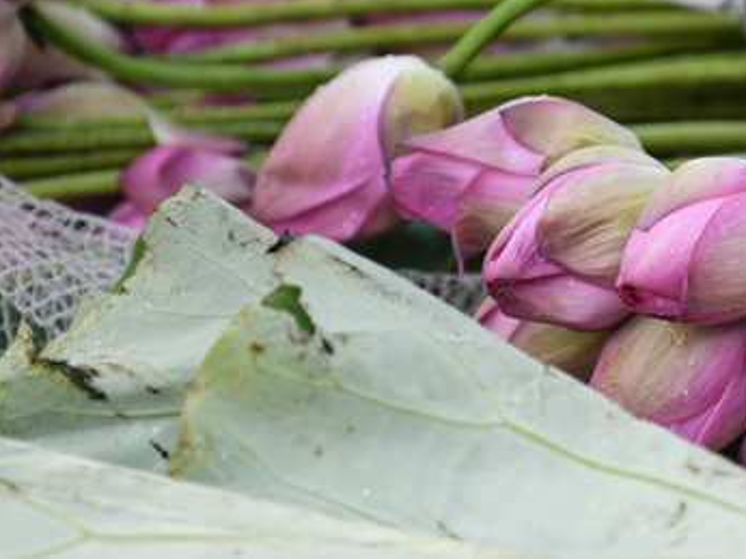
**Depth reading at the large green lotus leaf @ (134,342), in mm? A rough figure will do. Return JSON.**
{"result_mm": 670}

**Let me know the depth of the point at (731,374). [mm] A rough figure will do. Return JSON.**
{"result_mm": 668}

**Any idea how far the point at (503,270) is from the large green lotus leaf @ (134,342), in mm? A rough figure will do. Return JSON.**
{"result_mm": 146}

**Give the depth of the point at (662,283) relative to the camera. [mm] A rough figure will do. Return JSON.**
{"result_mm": 643}

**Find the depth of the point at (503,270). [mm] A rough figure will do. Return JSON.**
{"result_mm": 664}

